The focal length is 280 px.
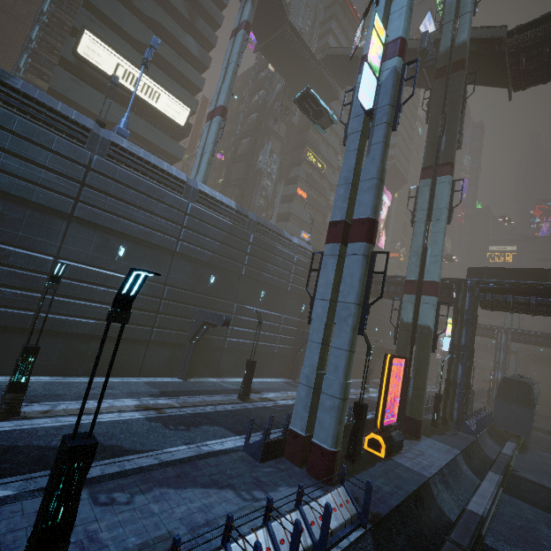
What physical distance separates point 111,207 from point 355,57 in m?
32.0

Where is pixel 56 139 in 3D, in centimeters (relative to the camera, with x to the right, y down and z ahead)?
(-1107, -689, 1413)

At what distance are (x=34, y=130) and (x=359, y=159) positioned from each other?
15.7 m

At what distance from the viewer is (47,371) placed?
1457cm

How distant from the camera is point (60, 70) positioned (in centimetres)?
2315

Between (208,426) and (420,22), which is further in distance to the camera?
(420,22)

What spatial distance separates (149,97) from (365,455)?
34.5m

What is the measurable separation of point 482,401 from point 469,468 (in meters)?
35.2

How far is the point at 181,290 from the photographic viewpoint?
19497 mm

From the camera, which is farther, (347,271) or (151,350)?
(151,350)

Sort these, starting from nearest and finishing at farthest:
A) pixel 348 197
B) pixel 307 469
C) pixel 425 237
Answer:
1. pixel 307 469
2. pixel 348 197
3. pixel 425 237

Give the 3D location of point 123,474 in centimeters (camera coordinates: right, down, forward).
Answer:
(-445, 581, 832)

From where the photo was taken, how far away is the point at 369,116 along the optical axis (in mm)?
12495

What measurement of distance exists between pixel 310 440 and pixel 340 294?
19.4 feet

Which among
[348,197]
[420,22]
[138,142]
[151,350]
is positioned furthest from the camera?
[420,22]

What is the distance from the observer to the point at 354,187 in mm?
12925

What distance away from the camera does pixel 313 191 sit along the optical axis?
45.7 meters

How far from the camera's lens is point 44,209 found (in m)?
14.1

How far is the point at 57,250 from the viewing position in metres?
14.8

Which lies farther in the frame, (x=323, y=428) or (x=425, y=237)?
(x=425, y=237)

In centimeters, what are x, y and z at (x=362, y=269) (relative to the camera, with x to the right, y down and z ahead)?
(348, -26, 1136)

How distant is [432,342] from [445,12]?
2790cm

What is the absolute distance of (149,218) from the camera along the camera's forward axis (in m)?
17.6
